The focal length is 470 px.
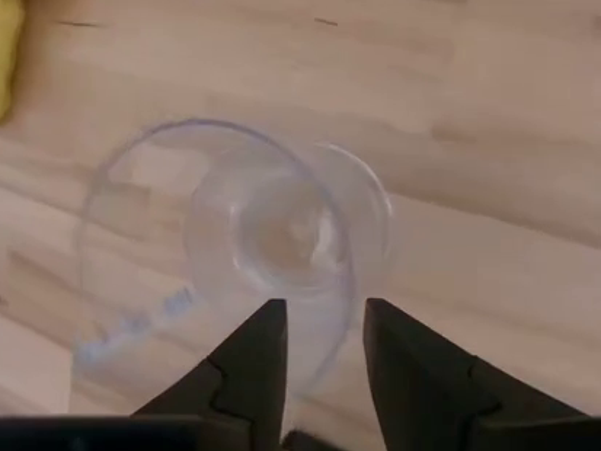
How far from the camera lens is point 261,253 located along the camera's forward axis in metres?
0.197

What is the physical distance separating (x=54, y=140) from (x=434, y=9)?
18.0 cm

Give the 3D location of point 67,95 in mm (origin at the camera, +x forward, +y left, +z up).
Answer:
(221, 110, 62)

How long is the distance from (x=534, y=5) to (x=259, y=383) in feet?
0.499

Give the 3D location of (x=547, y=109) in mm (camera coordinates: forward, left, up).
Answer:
(157, -81, 38)

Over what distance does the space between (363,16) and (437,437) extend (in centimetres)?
14.9

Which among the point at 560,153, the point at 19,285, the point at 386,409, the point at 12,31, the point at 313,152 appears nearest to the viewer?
the point at 386,409

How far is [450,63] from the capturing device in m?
0.165

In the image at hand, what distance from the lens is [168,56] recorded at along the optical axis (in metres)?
0.201

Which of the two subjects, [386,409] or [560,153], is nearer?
[386,409]

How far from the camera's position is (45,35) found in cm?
22.2

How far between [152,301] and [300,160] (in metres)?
0.098

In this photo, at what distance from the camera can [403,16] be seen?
0.552 ft

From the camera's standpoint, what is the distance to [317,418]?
0.646 feet

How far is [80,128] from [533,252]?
20.0 cm

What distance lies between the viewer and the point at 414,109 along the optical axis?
17.1cm

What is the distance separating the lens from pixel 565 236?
0.523 feet

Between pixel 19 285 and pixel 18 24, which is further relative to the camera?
pixel 19 285

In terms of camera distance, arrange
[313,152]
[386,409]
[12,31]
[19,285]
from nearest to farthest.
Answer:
[386,409], [313,152], [12,31], [19,285]

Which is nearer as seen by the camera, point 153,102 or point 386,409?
point 386,409

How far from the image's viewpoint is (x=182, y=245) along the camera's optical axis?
0.210 metres

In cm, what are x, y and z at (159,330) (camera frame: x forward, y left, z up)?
(22.0, 6.6, -5.0)
